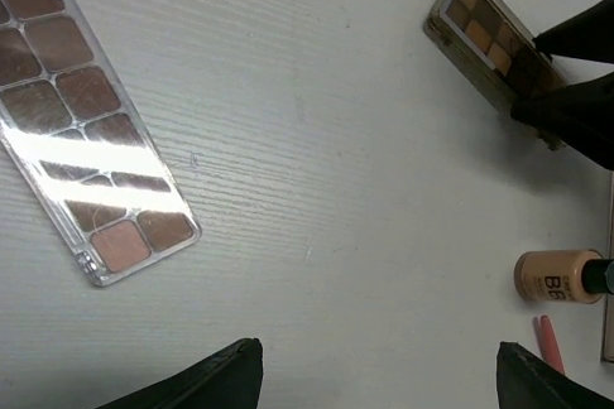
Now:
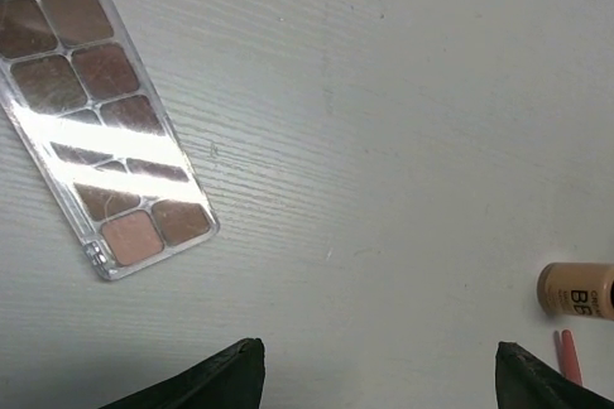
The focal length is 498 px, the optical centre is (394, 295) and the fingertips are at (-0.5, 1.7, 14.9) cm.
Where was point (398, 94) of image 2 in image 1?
[367, 98]
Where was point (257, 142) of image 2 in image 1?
[234, 150]
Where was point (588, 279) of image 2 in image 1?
[559, 265]
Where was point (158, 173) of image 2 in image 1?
[142, 185]
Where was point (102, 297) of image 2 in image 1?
[95, 302]
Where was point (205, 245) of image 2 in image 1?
[189, 249]
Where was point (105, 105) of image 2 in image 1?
[89, 124]
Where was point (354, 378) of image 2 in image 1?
[339, 369]
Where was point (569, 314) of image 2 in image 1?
[545, 300]
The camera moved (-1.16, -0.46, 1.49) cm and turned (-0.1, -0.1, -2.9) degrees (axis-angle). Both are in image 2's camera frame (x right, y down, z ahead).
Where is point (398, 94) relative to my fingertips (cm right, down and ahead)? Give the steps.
Match in image 1: (367, 98)
Lens distortion: small
With the camera's turn undone = (367, 98) rotated by (0.1, 0.1, 2.9) degrees = (378, 96)
Disparity in x = 378 - 398 = -20 px
Pixels from centre = 378 - 394 = -16 px
Depth = (focal length × move right - pixels from centre × move ahead) / disparity = (498 × (-1.16) - (-16) × 1.49) / (-20) = (-577.68 - (-23.84)) / (-20) = -553.84 / (-20) = 27.7 cm
Right of the camera = (x - centre x) × depth / focal length = (398 - 394) × 27.7 / 498 = 0.2 cm
Down from the camera = (y - centre y) × depth / focal length = (94 - 295) × 27.7 / 498 = -11.2 cm
Offset = (right, down, depth) - fingertips = (0.2, -11.2, 27.7) - (-0.5, 1.7, 14.9) = (0.7, -12.9, 12.8) cm
Between the fingers? no
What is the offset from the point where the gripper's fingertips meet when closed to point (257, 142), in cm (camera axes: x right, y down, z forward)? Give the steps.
Match in image 1: (234, 150)
Lens distortion: small
With the camera's turn undone = (234, 150) rotated by (0.1, 0.1, 2.9) degrees = (242, 141)
Disparity in x = 242 - 257 = -15 px
Pixels from centre = 242 - 394 = -152 px
Depth = (focal length × move right - pixels from centre × move ahead) / disparity = (498 × (-1.16) - (-152) × 1.49) / (-15) = (-577.68 - (-226.48)) / (-15) = -351.2 / (-15) = 23.4 cm
Right of the camera = (x - centre x) × depth / focal length = (257 - 394) × 23.4 / 498 = -6.4 cm
Down from the camera = (y - centre y) × depth / focal length = (142 - 295) × 23.4 / 498 = -7.2 cm
Offset = (right, down, depth) - fingertips = (-6.4, -7.2, 23.4) - (-0.5, 1.7, 14.9) = (-5.9, -8.9, 8.5) cm
Between the fingers? no
